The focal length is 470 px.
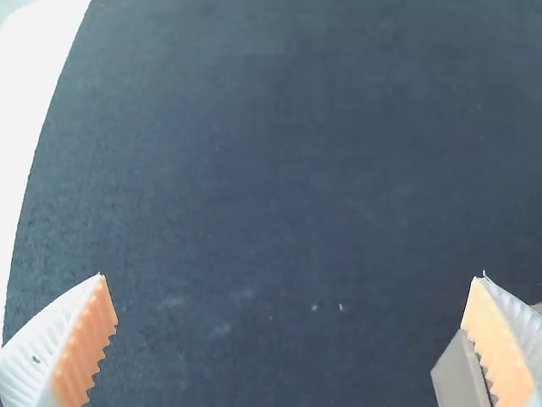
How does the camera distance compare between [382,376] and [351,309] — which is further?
[351,309]

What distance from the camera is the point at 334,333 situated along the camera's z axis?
32.7 centimetres

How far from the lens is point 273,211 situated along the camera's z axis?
391mm

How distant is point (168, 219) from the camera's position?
39.5 centimetres

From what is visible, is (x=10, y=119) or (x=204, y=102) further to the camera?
(x=10, y=119)

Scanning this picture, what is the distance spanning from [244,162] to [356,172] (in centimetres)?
10.2

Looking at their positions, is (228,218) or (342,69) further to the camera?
(342,69)

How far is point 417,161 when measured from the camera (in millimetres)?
411

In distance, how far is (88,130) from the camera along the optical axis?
18.63 inches

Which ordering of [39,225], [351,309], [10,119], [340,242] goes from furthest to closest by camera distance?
[10,119] → [39,225] → [340,242] → [351,309]

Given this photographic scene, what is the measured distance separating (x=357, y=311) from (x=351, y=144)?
16.4 centimetres

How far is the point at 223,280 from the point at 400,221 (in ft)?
0.493

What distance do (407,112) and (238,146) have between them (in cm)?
17.1

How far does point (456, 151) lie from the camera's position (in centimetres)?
41.5

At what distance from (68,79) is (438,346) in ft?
1.786

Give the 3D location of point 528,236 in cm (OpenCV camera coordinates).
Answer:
(20.4, 2.1, 35.6)

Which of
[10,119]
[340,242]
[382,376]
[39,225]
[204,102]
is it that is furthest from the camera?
[10,119]

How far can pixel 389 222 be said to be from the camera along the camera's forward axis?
0.377m

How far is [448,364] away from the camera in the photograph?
25.6 centimetres

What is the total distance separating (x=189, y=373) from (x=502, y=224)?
0.282 m

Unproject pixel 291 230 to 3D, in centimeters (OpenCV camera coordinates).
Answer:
(0.0, 1.5, 37.9)

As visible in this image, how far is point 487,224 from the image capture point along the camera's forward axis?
0.367 m

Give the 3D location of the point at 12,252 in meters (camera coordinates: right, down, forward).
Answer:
(-0.284, 0.041, 0.391)
